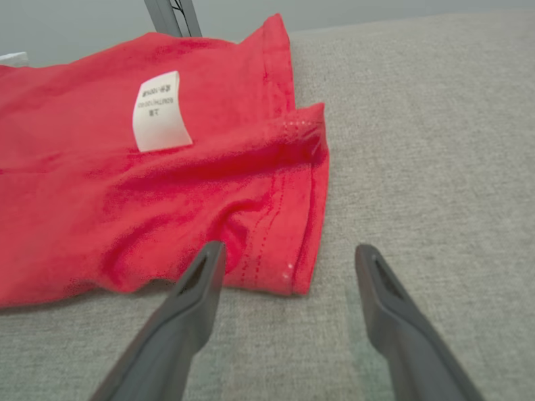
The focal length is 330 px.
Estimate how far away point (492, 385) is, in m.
0.100
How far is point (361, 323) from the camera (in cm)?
11.4
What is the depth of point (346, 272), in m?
0.126
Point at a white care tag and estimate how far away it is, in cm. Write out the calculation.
Position in the image: (158, 124)
Endpoints: (132, 117), (179, 108)
Size in pixels = √((179 − 132)² + (117 − 108)²) = 48 px
Actual size ≈ 2.1 cm
Depth = focal length × actual size / size in pixels = 330 × 2.1 / 48 = 14.4 cm
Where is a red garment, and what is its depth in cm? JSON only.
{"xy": [23, 212], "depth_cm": 15.1}
